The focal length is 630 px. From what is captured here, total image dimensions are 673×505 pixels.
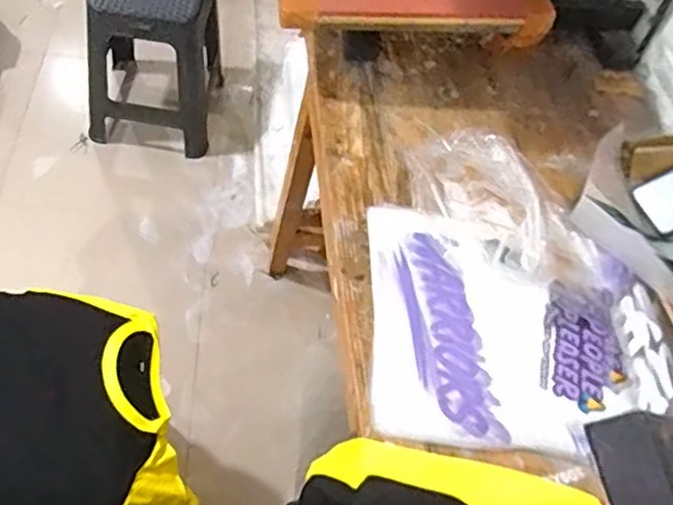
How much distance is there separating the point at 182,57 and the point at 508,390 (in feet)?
3.548

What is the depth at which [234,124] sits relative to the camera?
5.847 ft

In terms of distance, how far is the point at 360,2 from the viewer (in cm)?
99.9

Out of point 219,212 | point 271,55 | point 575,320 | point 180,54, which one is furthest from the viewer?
point 271,55

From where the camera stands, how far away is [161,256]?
5.372ft

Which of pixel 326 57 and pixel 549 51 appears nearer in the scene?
pixel 326 57

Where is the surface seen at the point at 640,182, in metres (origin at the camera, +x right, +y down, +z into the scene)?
(0.404, -0.099, 0.959)

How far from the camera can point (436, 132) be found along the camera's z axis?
3.256 feet

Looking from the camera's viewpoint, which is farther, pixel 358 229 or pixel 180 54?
pixel 180 54

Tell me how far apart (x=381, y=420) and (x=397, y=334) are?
10.9 centimetres

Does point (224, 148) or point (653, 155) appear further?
point (224, 148)

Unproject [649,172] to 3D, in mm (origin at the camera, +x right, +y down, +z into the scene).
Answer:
(414, -112, 957)

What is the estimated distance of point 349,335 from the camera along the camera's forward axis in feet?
2.637

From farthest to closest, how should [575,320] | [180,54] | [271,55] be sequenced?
[271,55] → [180,54] → [575,320]

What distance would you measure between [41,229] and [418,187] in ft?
3.791

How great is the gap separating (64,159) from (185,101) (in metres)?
0.383

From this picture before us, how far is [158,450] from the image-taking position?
0.897 m

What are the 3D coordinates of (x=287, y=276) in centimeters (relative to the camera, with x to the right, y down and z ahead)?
(-12.8, 5.9, 160.0)

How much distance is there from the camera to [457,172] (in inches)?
36.74

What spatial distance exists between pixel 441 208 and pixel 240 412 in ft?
2.566

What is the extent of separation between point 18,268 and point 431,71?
1.177 metres

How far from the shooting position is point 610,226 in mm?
811

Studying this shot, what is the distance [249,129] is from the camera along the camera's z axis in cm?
178.9
